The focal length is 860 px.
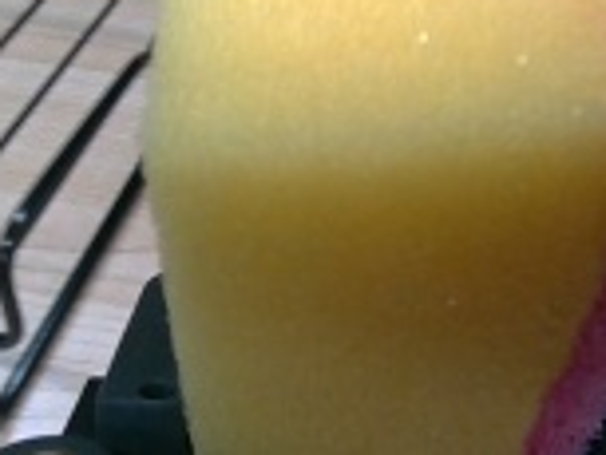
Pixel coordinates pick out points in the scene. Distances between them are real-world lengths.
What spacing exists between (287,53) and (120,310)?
17.0cm

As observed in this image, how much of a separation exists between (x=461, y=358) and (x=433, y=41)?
0.062 feet

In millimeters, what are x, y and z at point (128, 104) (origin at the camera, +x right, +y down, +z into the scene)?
(-51, -35, 254)

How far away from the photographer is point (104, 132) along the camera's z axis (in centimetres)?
24.5

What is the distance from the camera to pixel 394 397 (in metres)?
0.05

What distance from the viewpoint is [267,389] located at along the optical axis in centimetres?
5.3

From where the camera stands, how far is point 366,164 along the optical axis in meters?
0.04

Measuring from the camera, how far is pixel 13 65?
26.8 centimetres

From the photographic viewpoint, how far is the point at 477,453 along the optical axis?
57mm

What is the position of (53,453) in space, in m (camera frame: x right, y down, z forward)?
(-0.022, 0.020, 0.072)

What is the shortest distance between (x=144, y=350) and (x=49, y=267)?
0.14m

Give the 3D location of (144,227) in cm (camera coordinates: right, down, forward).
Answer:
(-4.0, 0.0, 21.9)

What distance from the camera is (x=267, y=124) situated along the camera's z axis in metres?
0.04

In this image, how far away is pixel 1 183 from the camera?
0.762ft

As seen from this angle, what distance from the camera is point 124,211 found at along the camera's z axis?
22.3cm
